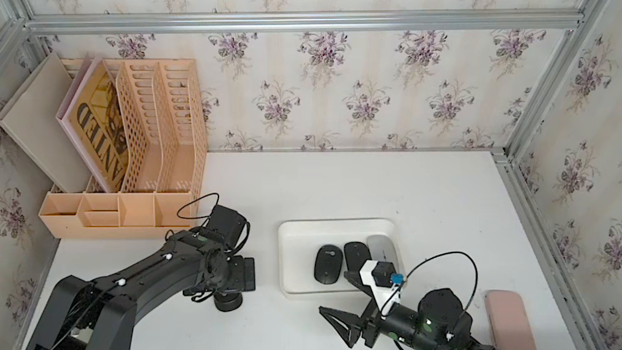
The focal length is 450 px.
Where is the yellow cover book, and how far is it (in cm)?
(94, 118), 96.6 cm
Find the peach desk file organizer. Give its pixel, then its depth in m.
(119, 147), 1.066 m
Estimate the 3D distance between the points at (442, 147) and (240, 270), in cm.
73.6
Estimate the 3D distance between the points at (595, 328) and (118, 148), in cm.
114.0
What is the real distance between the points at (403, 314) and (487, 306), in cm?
32.4
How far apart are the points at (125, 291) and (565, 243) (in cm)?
102.2
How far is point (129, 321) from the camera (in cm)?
46.8
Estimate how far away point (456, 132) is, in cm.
123.7
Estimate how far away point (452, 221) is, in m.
1.086
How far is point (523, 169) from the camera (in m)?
1.248
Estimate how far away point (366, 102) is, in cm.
117.3
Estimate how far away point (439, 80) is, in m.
1.122
